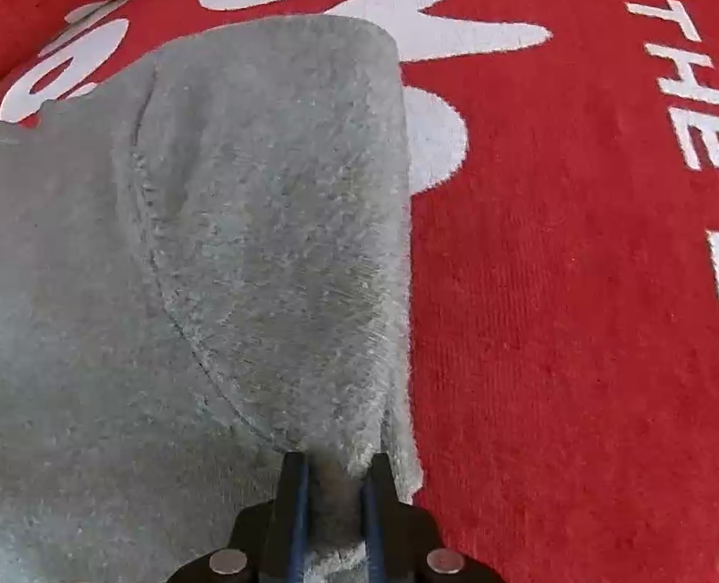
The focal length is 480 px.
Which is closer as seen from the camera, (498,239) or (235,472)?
(235,472)

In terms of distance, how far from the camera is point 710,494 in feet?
0.387

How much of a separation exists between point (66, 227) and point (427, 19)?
17.3 cm

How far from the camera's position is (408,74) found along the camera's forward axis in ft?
0.602

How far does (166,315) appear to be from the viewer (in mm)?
128

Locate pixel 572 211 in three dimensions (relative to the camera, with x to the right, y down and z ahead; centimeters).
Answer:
(7.3, -2.9, 15.3)

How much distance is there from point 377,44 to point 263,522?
142 mm

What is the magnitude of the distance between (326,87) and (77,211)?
0.097m

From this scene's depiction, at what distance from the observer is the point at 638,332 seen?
0.451 ft

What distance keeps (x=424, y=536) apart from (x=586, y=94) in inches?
6.62

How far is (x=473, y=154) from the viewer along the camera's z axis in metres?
0.167

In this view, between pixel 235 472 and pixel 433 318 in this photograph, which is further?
pixel 433 318

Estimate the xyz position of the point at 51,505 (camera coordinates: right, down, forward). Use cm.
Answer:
(-10.4, 6.9, 12.5)

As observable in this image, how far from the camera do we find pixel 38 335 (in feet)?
0.461

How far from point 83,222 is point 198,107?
5.6cm

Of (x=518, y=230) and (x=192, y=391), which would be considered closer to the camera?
(x=192, y=391)

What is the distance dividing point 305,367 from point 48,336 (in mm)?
95

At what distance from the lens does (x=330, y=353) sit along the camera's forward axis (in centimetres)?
11.9

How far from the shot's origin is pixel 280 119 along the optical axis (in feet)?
0.444

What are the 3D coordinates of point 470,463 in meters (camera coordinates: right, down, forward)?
(0.035, 0.053, 0.141)

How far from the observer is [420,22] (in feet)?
0.628
